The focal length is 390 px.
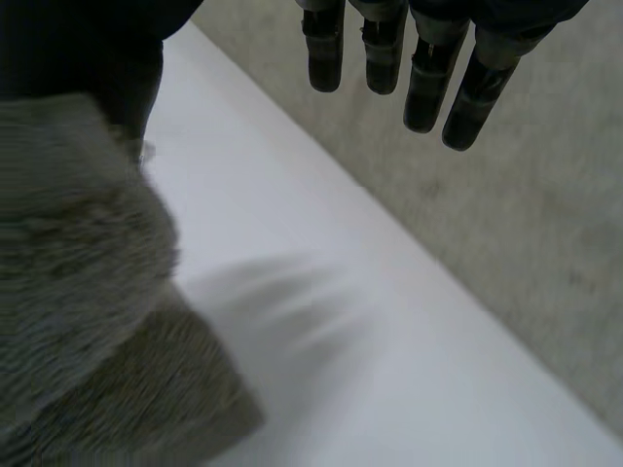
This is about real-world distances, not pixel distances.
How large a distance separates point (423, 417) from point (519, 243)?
11.14 inches

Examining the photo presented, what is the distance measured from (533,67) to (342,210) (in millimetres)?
294

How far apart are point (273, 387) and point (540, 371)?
377 millimetres

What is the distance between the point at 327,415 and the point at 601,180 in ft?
1.352

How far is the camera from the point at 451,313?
0.456 m

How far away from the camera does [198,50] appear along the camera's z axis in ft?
2.090

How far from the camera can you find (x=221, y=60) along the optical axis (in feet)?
2.236

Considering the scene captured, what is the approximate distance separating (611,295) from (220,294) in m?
0.446

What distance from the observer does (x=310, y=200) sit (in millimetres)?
455

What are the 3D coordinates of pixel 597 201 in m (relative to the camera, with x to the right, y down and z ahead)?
(0.338, -0.033, 0.444)

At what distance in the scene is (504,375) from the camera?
423 mm

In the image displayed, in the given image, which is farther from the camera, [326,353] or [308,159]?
[308,159]

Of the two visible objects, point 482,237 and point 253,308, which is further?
point 482,237

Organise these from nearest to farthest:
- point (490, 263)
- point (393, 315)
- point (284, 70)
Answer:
point (393, 315) < point (490, 263) < point (284, 70)

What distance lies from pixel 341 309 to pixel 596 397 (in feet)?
1.163

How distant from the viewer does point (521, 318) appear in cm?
49.6

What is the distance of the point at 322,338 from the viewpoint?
329 mm

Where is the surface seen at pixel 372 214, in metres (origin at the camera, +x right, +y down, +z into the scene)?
(0.089, -0.022, 0.535)

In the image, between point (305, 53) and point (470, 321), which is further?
point (305, 53)

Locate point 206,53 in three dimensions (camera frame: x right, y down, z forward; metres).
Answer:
(-0.175, -0.307, 0.660)

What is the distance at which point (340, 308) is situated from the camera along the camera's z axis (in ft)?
1.189

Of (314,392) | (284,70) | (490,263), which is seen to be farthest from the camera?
(284,70)

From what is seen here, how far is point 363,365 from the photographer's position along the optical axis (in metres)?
0.329
